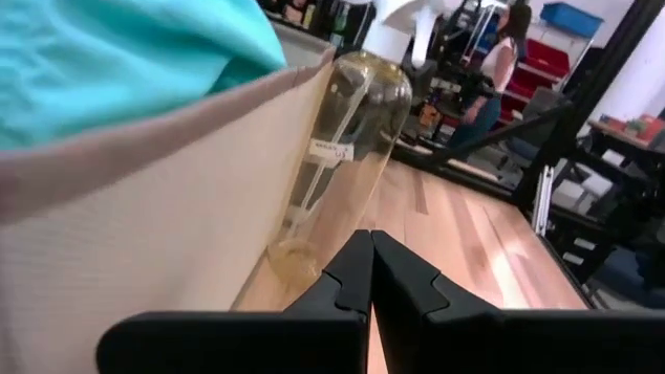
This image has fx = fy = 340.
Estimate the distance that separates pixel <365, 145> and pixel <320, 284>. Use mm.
The distance of pixel <365, 145> from pixel <320, 284> is about 221mm.

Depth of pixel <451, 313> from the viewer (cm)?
In camera coordinates, pixel <451, 313> has a depth of 6cm.

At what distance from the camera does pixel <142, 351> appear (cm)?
The z-distance from the camera to pixel <142, 351> is 4cm.

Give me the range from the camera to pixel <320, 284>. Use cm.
The distance between the lens and pixel <320, 284> is 7cm.

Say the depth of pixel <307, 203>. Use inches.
The distance from the camera to pixel <307, 203> is 12in.

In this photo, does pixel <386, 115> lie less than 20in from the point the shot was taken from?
Yes

